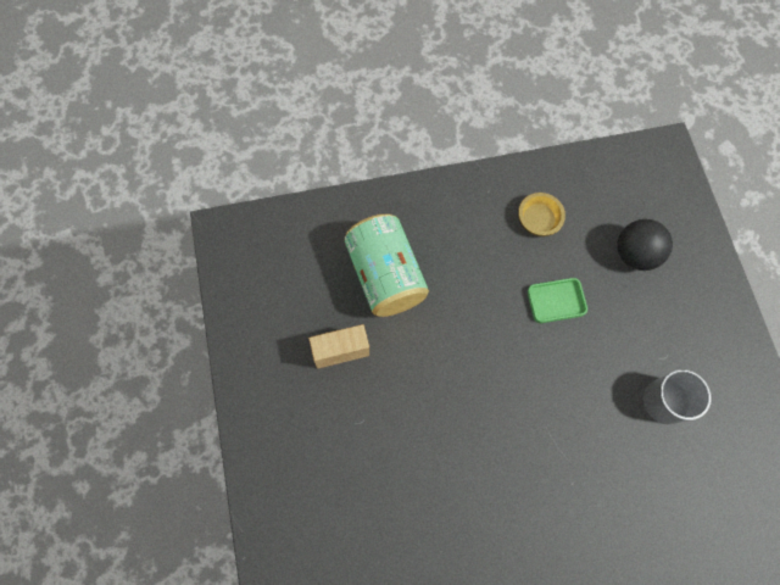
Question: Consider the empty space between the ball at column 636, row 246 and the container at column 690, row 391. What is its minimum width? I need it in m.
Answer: 0.135

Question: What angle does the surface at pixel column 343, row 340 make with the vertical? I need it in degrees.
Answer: 90

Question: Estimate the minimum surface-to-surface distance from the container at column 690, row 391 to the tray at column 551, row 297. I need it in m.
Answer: 0.116

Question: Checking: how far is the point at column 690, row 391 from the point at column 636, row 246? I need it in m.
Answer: 0.189

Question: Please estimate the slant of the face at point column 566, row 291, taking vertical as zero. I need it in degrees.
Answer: 90

